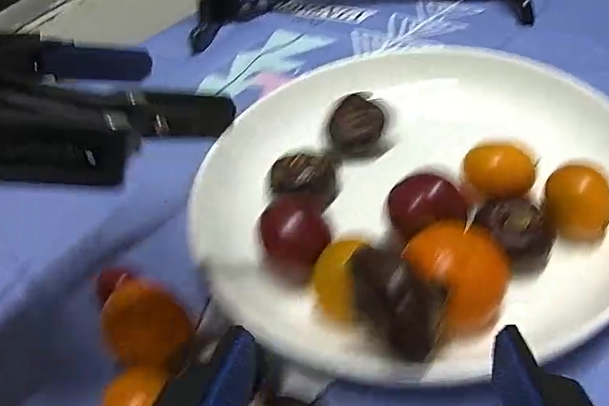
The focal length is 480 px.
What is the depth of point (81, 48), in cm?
18.4
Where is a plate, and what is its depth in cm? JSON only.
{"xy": [450, 101], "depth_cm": 32.6}
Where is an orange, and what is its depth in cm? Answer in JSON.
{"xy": [579, 201], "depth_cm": 21.1}
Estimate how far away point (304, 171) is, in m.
0.26
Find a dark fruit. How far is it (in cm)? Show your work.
Location: (425, 198)
Opposite edges: (388, 213), (462, 192)
Apparent span = √((462 - 388)² + (213 - 192)²) = 77 px
True span ≈ 3.5 cm
Distance = focal length × true span / apparent span = 480 × 3.5 / 77 = 21.8 cm
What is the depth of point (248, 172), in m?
0.28
